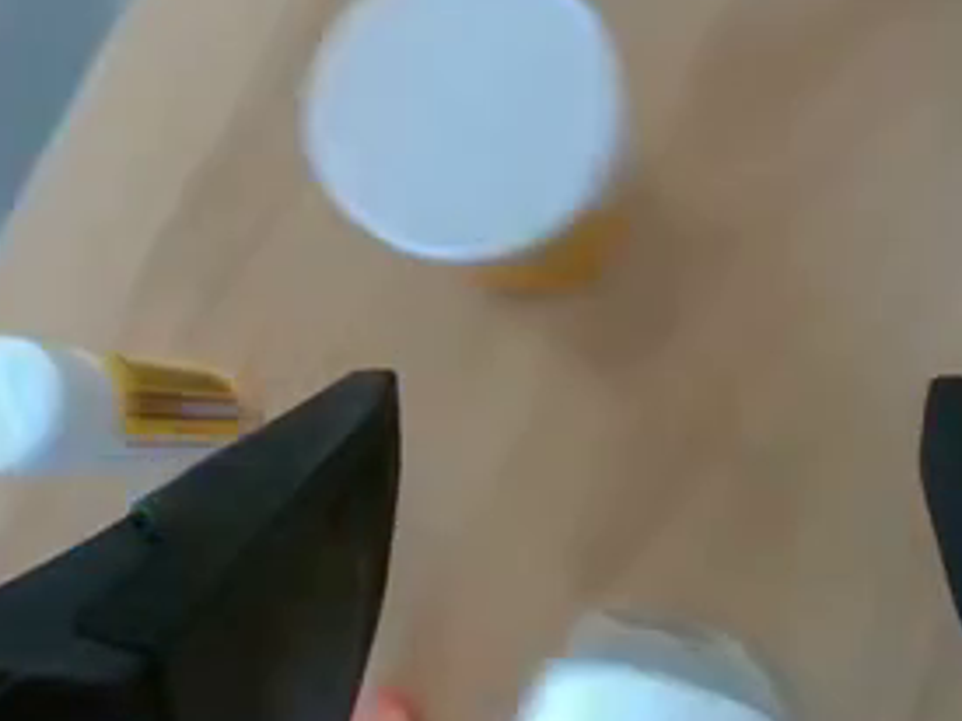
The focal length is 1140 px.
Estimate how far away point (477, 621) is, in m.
0.23
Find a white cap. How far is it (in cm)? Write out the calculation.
Position in the image: (460, 124)
Opposite edges: (306, 110), (620, 110)
Size in the image = 620 − 306 = 314 px
Real size ≈ 4.5 cm
Distance = focal length × real size ÷ size in the image = 1140 × 4.5 ÷ 314 = 16.3 cm
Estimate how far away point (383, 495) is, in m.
0.10
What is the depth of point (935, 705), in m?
0.34
